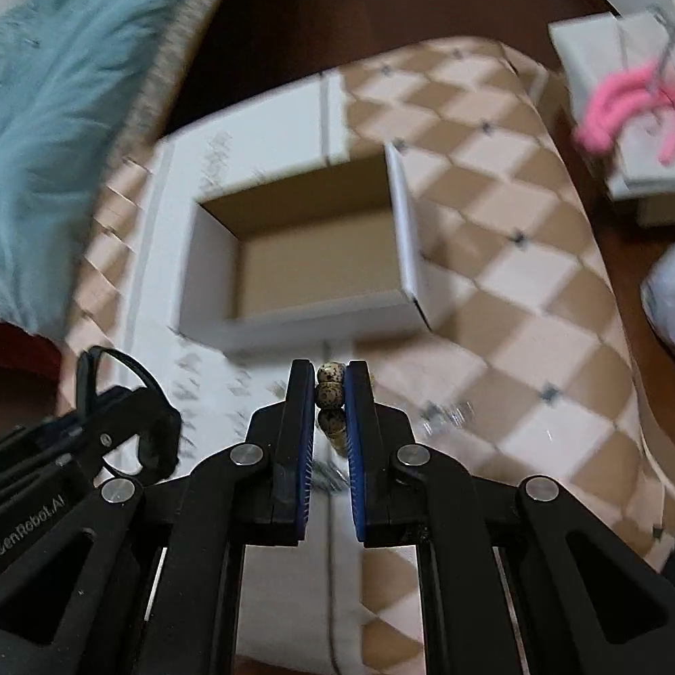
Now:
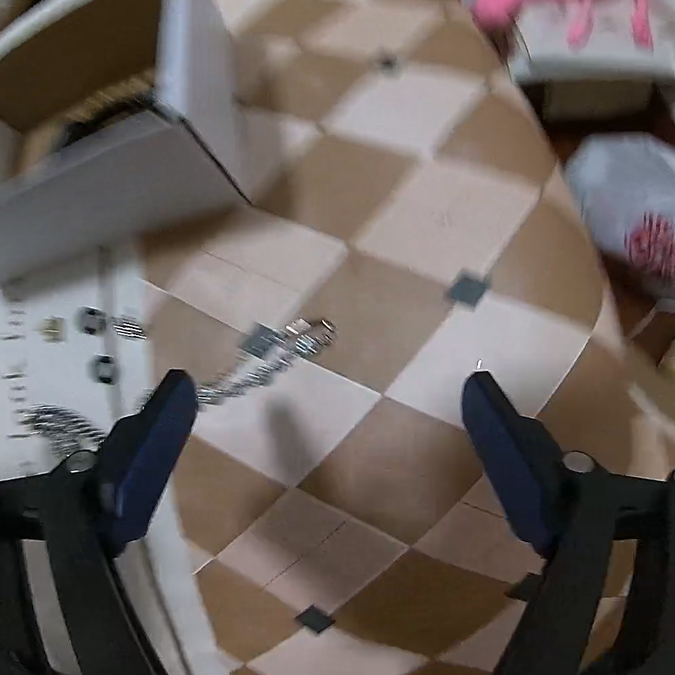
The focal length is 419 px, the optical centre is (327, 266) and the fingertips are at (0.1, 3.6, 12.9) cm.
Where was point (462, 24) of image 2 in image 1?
[570, 204]
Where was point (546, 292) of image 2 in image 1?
[594, 400]
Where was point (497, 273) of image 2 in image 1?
[568, 387]
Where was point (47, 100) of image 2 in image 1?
[262, 222]
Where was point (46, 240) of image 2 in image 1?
[291, 338]
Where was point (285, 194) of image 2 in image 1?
[452, 327]
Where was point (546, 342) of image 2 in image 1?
[590, 428]
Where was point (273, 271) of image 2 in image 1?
[441, 373]
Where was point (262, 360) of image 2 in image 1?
[430, 423]
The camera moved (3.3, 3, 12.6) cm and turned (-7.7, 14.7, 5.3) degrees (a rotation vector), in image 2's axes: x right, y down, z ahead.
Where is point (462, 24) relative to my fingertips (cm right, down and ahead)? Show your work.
Match in image 1: (570, 204)
Lens distortion: too large to triangulate
Depth by eye ≈ 19.2 cm
Right of the camera ≈ 7.4 cm
Down from the camera ≈ -13.2 cm
From the fingertips = (right, down, depth) - fingertips = (7.4, -13.2, 19.2) - (0.1, 3.6, 12.9) = (7.3, -16.8, 6.3) cm
Is that point where the fingertips would close? no
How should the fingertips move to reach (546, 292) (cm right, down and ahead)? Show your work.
Match in image 1: (594, 400)
Lens distortion: too large to triangulate
Depth by eye ≈ 14.3 cm
Right of the camera ≈ 8.3 cm
Down from the camera ≈ 1.0 cm
From the fingertips = (right, down, depth) - fingertips = (8.3, 1.0, 14.3) - (0.1, 3.6, 12.9) = (8.2, -2.6, 1.4) cm
Is that point where the fingertips would close? no
